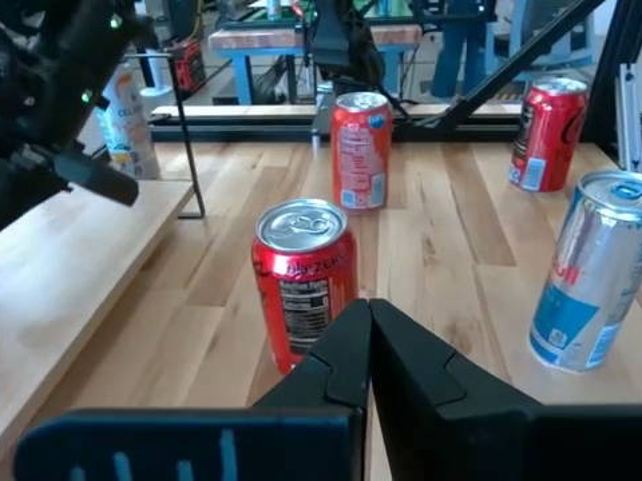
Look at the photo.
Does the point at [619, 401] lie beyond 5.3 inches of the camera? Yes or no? Yes.
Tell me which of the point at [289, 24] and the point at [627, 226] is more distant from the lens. The point at [289, 24].
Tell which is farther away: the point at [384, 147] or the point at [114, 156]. The point at [114, 156].
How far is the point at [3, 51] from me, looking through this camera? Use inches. 11.5 inches.
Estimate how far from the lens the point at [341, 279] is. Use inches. 10.0 inches.
